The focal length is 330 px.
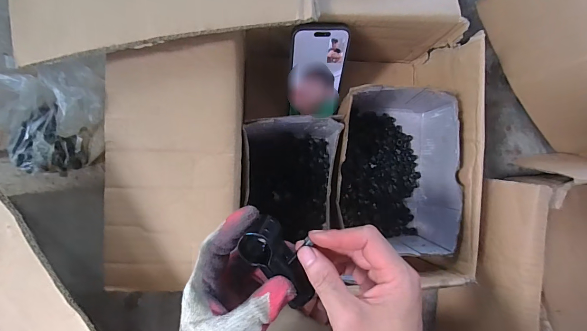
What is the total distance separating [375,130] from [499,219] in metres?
0.21

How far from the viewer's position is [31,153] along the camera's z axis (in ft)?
1.40

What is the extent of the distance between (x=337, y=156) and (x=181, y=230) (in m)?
0.20

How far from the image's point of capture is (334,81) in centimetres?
44.2

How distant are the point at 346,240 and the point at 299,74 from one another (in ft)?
0.80

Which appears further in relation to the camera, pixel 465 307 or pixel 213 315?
pixel 465 307

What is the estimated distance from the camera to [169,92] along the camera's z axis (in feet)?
1.14

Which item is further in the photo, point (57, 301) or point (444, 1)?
point (444, 1)

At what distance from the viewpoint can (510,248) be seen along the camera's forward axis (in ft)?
1.41

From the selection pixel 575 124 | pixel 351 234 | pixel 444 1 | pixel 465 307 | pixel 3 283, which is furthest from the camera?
pixel 575 124

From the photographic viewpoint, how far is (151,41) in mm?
319

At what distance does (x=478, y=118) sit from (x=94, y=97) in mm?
457

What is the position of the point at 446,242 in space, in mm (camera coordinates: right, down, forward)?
(199, 100, 427)

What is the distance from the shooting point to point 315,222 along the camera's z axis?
1.527 feet

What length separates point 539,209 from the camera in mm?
411

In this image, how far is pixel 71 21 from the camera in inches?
12.49

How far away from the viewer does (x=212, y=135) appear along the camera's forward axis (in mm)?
353

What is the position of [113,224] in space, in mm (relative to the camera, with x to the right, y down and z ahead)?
(-189, 62, 345)

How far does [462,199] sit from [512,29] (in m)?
0.31

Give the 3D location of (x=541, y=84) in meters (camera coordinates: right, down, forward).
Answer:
(0.397, -0.129, 0.526)

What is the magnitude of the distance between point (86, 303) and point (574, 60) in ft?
2.58

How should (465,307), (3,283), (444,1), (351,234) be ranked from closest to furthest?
(351,234)
(3,283)
(444,1)
(465,307)

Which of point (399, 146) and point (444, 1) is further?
point (399, 146)
